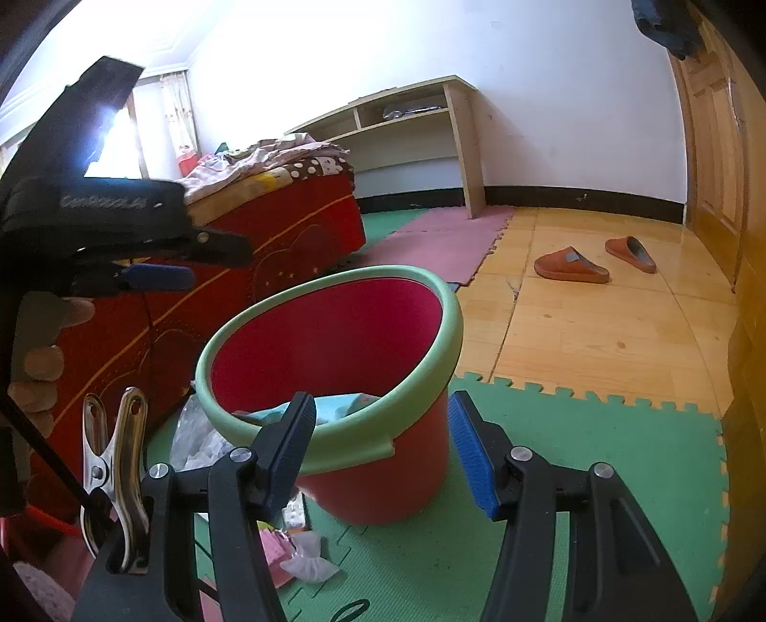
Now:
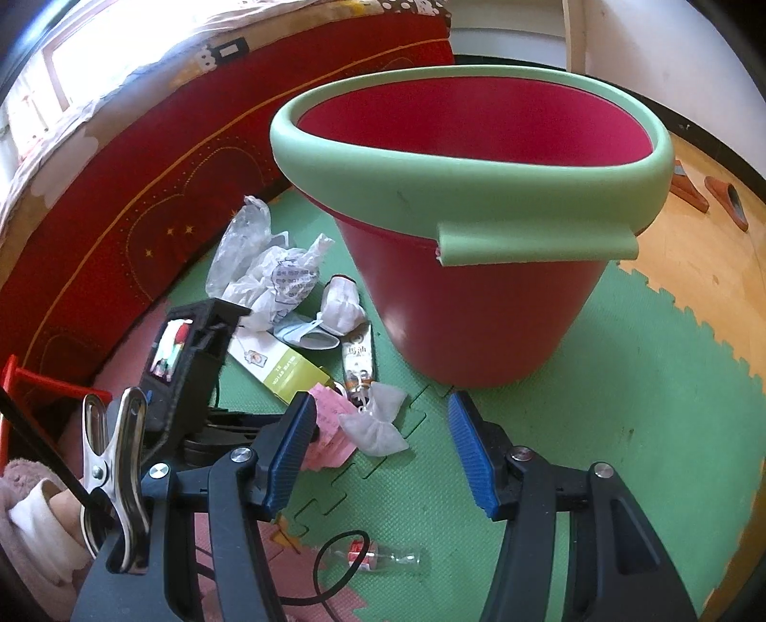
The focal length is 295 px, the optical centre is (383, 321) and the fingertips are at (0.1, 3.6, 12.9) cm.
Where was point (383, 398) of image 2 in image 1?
[307, 541]
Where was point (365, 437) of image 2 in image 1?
[305, 573]
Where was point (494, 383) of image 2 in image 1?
[402, 515]
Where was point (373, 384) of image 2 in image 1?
[304, 533]
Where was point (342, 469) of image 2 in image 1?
[293, 592]
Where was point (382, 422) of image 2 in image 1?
[313, 558]
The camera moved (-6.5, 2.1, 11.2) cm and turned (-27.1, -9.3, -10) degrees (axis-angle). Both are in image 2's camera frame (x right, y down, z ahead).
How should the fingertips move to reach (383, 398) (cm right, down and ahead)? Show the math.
Same point in image 1: (307, 541)
Lens distortion: too large to triangulate
Depth by eye ≈ 29.3 cm
Right of the camera ≈ 0.0 cm
Down from the camera ≈ 7.9 cm
From the fingertips = (right, down, depth) - fingertips = (0.0, 7.9, 29.3) - (0.1, 3.6, 12.9) = (-0.1, 4.3, 16.4) cm
Between the fingers? no
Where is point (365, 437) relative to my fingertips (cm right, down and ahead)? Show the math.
Same point in image 1: (305, 573)
Lens distortion: too large to triangulate
Depth by eye ≈ 25.4 cm
Right of the camera ≈ -1.6 cm
Down from the camera ≈ 10.7 cm
From the fingertips = (right, down, depth) - fingertips = (-1.6, 10.7, 25.4) - (0.1, 3.6, 12.9) = (-1.7, 7.1, 12.5) cm
Between the fingers? no
